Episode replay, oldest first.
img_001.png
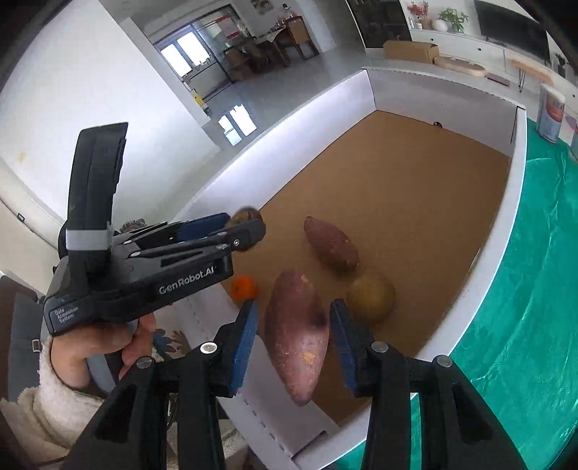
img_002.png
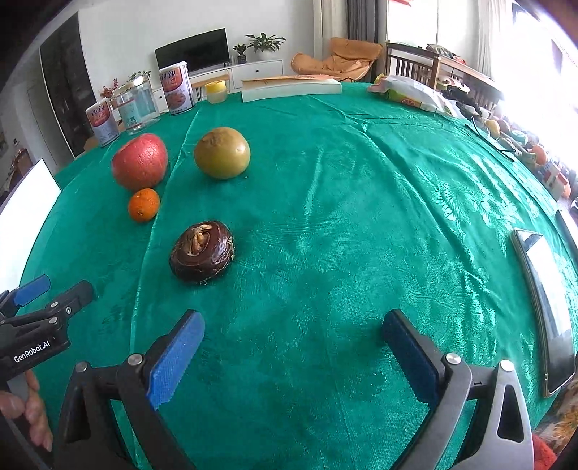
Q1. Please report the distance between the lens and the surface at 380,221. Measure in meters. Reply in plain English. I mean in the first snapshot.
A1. Depth: 0.25m.

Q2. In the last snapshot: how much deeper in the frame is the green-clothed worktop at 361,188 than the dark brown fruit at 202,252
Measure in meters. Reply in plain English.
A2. Just about 0.06m.

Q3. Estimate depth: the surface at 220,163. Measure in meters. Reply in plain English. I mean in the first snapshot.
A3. Looks like 1.75m.

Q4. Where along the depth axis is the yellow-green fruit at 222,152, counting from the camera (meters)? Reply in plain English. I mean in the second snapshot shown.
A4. Estimated at 0.17m.

